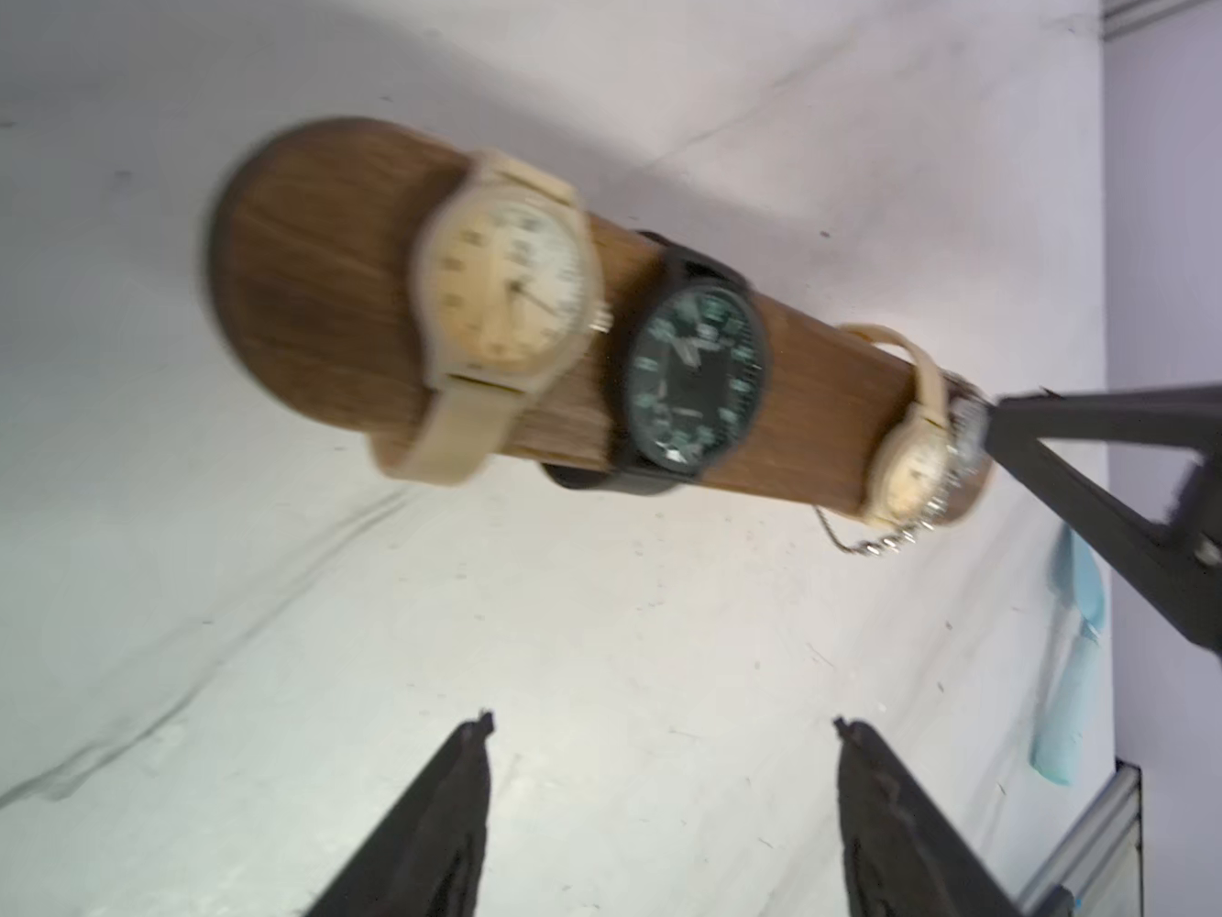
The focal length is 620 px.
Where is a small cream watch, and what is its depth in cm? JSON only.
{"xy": [506, 268], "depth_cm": 10.4}
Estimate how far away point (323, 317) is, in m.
0.10
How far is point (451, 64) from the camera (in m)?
0.19
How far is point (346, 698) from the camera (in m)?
0.17
